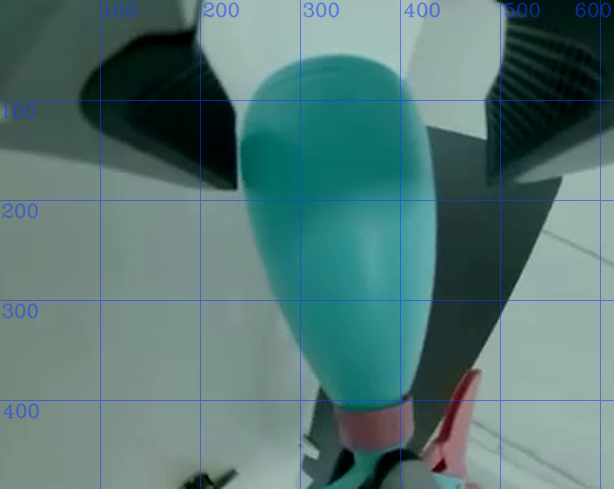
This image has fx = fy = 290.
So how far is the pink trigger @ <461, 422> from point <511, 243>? 28.5 cm.
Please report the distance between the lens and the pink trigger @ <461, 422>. 9.9 cm.
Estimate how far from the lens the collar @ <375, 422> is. 8.0 cm.
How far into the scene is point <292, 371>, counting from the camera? 45.6 cm.
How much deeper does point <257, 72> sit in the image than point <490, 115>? 20.7 cm.
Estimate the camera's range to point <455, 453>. 9.3 cm.
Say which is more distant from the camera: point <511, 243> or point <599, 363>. Point <599, 363>.
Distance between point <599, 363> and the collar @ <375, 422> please 65.8 cm.
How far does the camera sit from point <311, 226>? 8.3 cm.
